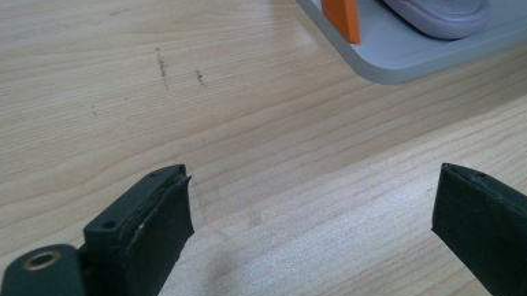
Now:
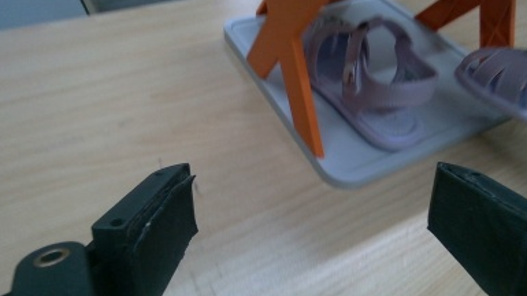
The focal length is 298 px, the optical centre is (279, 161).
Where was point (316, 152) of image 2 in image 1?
[351, 38]
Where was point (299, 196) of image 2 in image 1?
[327, 89]
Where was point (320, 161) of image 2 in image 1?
[356, 47]
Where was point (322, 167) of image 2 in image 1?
[357, 54]
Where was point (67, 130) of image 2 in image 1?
[53, 19]
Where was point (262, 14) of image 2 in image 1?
out of view
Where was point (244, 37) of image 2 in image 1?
out of view
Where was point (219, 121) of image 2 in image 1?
[231, 11]
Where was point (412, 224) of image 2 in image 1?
[475, 123]
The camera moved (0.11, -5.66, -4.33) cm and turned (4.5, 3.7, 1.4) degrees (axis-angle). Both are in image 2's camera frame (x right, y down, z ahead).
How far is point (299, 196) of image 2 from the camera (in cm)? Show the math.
In image 1: (327, 89)
Lens distortion: small
With the camera's turn undone = (327, 89) rotated by (-4.5, -3.7, -1.4) degrees = (305, 113)
Disparity in y = 113 − 196 = -83 px
Pixels from centre = 113 − 161 = -48 px
Depth = (focal length × move down − pixels from centre × move ahead) / disparity = (298 × (-5.66) − (-48) × (-4.33)) / (-83) = (-1686.68 − 207.84) / (-83) = -1894.52 / (-83) = 22.8 cm
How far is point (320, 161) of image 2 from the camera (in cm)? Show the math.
In image 1: (356, 47)
Lens distortion: small
With the camera's turn undone = (356, 47) rotated by (-4.5, -3.7, -1.4) degrees = (332, 73)
Disparity in y = 73 − 161 = -88 px
Pixels from centre = 73 − 161 = -88 px
Depth = (focal length × move down − pixels from centre × move ahead) / disparity = (298 × (-5.66) − (-88) × (-4.33)) / (-88) = (-1686.68 − 381.04) / (-88) = -2067.72 / (-88) = 23.5 cm
